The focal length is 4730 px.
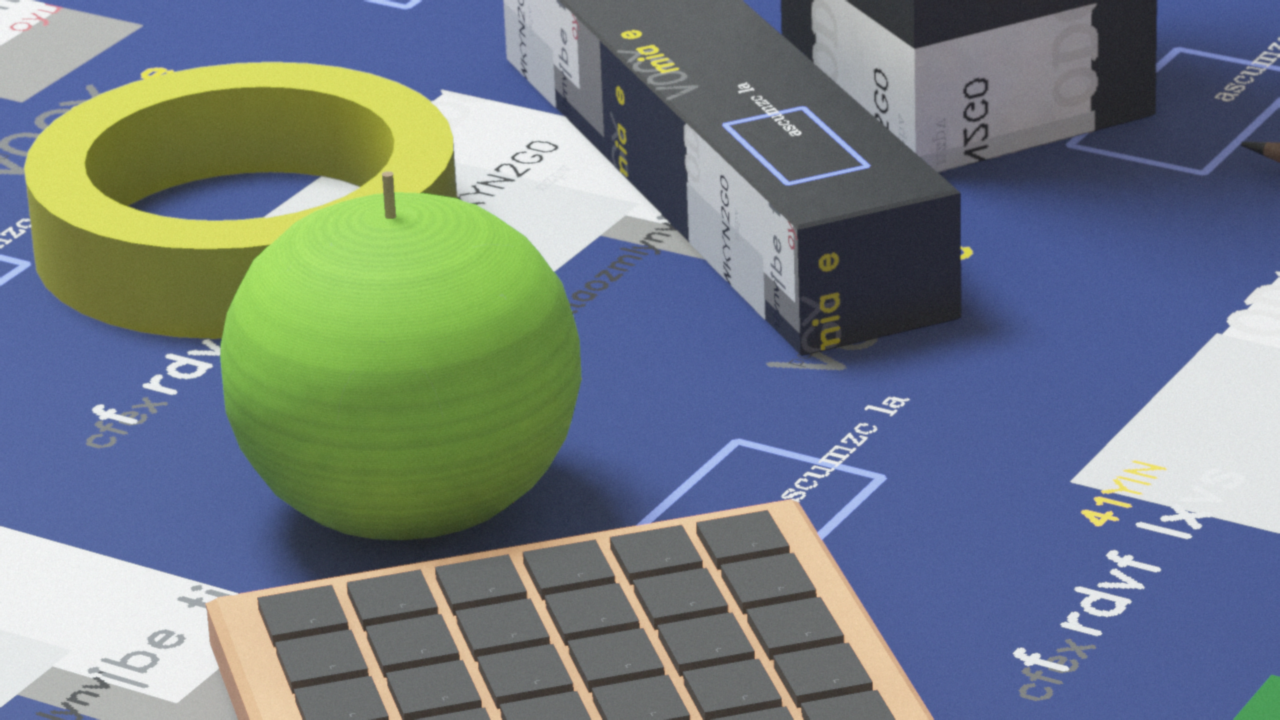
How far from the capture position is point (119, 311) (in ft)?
3.705

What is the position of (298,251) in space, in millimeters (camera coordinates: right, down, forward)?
(-73, -23, 1012)

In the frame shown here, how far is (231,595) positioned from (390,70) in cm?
29.4

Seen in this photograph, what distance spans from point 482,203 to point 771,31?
0.276 ft

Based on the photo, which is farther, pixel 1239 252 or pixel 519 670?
pixel 1239 252

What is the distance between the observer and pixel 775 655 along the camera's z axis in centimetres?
95.7

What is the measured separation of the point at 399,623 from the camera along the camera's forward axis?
973mm

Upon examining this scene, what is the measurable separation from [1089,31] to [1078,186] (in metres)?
0.042

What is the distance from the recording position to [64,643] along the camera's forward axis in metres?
1.004

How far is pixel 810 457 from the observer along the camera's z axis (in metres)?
1.063

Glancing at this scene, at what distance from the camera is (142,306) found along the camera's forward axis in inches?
44.30

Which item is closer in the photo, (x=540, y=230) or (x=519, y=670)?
(x=519, y=670)

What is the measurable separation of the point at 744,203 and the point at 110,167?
16.9 cm

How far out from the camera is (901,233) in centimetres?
110.1

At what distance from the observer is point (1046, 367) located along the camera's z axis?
109.6cm

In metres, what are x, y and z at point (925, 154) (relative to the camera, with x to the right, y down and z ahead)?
(0.071, -0.051, 1.184)

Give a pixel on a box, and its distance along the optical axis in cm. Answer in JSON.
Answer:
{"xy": [753, 161], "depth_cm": 112.0}

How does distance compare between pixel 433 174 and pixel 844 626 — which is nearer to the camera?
pixel 844 626
